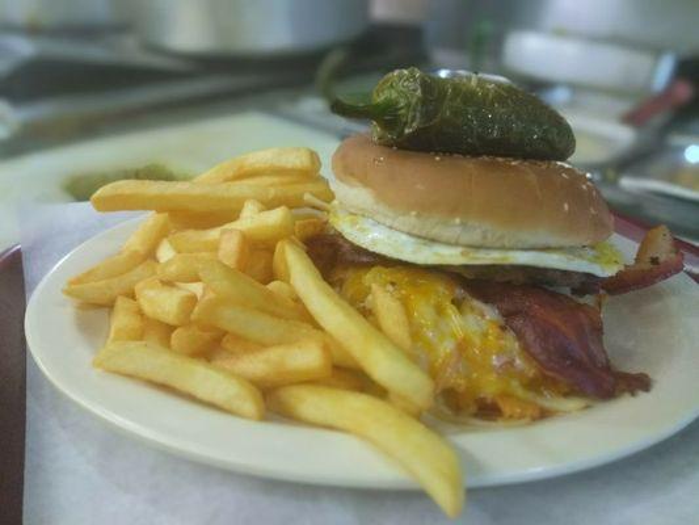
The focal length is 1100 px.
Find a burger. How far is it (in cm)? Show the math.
Pixel: (485, 273)
Edges: (333, 171), (648, 378)
Size in pixels = √((648 - 333)² + (378 - 171)²) = 377 px
Real size ≈ 14.7 cm
Depth = focal length · real size / size in pixels = 1100 · 14.7 / 377 = 42.9 cm
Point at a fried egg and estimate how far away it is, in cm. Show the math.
Pixel: (470, 256)
Edges: (331, 222), (622, 267)
Size in pixels = √((622 - 331)² + (267 - 222)²) = 294 px
Real size ≈ 11.7 cm
Depth = focal length · real size / size in pixels = 1100 · 11.7 / 294 = 43.8 cm
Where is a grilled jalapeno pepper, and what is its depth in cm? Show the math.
Pixel: (460, 117)
Edges: (335, 101), (573, 135)
Size in pixels = √((573 - 335)² + (135 - 101)²) = 240 px
Real size ≈ 9.6 cm
Depth = focal length · real size / size in pixels = 1100 · 9.6 / 240 = 44.0 cm
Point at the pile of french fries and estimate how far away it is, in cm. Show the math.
Pixel: (261, 310)
Edges: (100, 192), (462, 483)
Size in pixels = √((462 - 100)² + (483 - 192)²) = 464 px
Real size ≈ 17.3 cm
Depth = focal length · real size / size in pixels = 1100 · 17.3 / 464 = 41.0 cm
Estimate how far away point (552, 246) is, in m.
0.435
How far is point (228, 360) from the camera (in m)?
0.406
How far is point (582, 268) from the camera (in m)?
0.436
